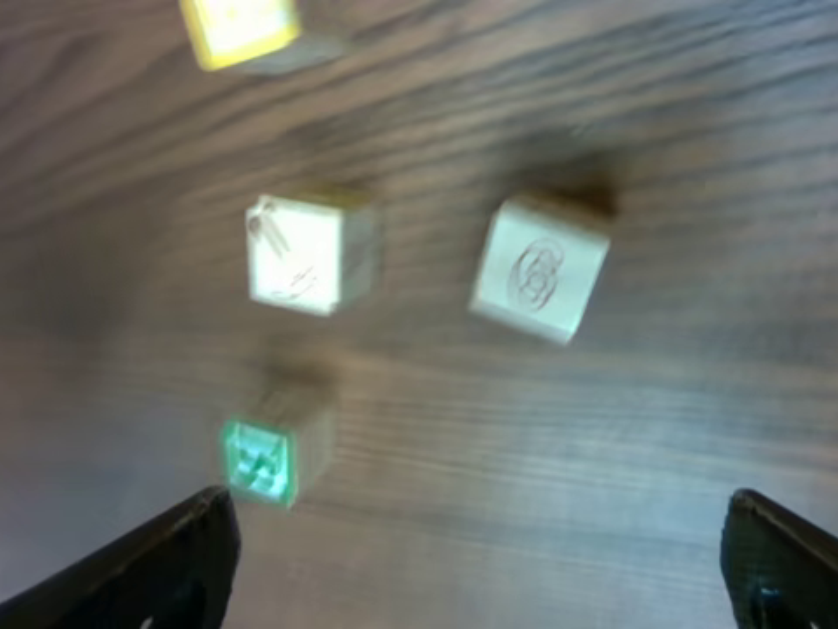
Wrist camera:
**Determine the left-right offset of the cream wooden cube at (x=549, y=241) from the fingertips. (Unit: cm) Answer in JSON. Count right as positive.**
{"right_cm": 1.8}

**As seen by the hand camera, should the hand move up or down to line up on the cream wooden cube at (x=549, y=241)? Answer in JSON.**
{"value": "up"}

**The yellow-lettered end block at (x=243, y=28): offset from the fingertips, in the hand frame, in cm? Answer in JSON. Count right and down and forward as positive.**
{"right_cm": -6.4, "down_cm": -7.8, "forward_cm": 9.9}

